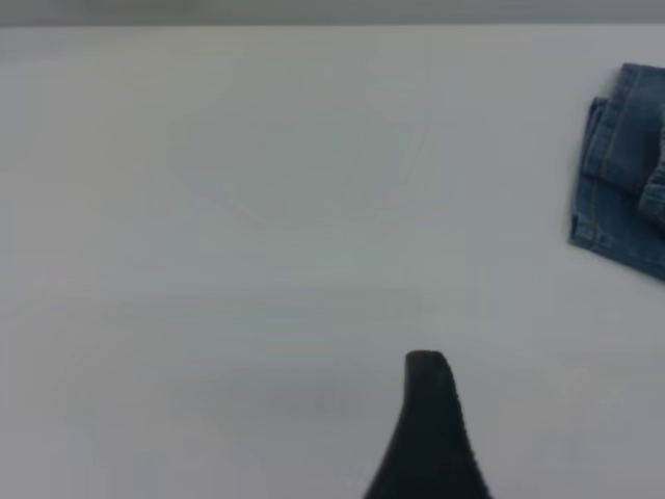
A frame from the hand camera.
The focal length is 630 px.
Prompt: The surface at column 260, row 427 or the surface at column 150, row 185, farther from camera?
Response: The surface at column 150, row 185

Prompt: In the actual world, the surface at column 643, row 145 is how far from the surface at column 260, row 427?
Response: About 42.6 cm

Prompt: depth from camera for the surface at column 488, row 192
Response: About 57.0 cm

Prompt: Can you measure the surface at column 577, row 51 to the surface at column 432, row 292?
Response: About 35.9 cm

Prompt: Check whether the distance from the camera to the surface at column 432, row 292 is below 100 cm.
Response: Yes

